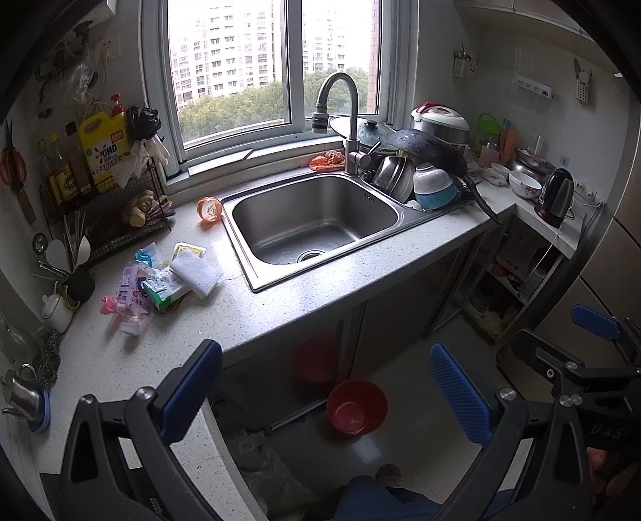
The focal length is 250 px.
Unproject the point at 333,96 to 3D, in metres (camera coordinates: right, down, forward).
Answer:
(0.042, -0.708, 0.830)

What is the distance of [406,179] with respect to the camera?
642 mm

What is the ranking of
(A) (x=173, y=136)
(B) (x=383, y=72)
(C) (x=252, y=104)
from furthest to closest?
(B) (x=383, y=72), (C) (x=252, y=104), (A) (x=173, y=136)

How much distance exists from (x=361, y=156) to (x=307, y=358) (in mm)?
574

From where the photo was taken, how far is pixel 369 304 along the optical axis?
20.42 inches

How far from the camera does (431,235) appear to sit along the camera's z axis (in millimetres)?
518

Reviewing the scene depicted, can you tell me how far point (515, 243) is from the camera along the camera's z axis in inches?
33.02

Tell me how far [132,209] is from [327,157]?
2.108 ft

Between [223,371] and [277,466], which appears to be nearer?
[223,371]

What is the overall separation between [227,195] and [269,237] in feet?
0.66

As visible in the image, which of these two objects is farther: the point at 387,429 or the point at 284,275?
the point at 387,429

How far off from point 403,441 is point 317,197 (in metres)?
1.01

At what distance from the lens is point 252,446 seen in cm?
61.7

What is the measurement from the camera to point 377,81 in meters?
0.86

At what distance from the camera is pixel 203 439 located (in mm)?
230

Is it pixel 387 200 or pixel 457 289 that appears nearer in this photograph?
pixel 387 200

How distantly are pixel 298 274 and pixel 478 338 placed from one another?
45.91 inches

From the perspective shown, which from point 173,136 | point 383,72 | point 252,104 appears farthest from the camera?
point 383,72

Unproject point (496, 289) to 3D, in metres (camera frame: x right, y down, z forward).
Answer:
(0.895, 0.110, 1.031)

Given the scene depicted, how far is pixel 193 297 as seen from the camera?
0.40 m

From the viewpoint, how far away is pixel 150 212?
20.80 inches

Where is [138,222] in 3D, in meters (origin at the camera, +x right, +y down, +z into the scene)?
(-0.457, -0.112, 0.470)

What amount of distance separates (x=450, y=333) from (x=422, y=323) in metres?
0.36
